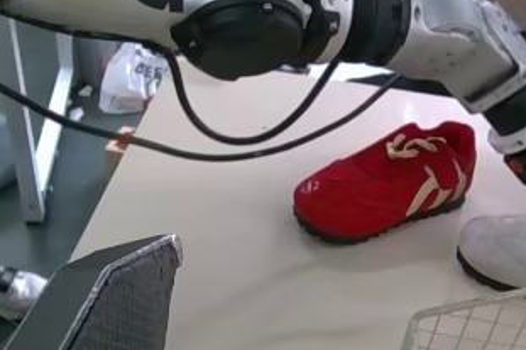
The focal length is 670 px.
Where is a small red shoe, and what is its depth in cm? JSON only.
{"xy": [413, 176], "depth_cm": 50.6}
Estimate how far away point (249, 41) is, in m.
0.337
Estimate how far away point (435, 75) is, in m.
0.434
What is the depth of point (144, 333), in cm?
8.8
